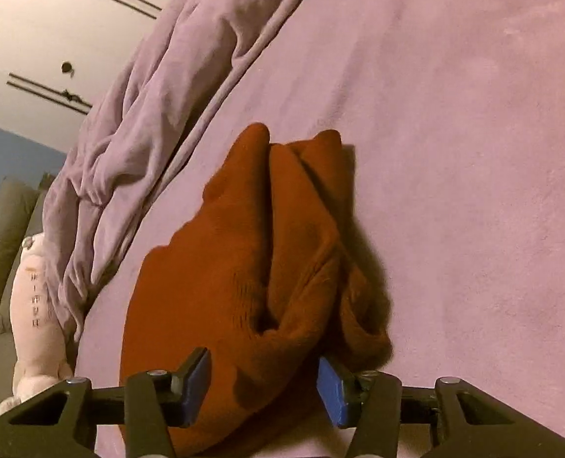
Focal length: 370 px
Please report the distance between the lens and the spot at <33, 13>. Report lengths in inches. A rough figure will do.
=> Around 59 in.
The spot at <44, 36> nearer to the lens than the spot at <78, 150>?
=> No.
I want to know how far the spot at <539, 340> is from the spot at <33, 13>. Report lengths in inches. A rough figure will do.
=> Around 96 in.
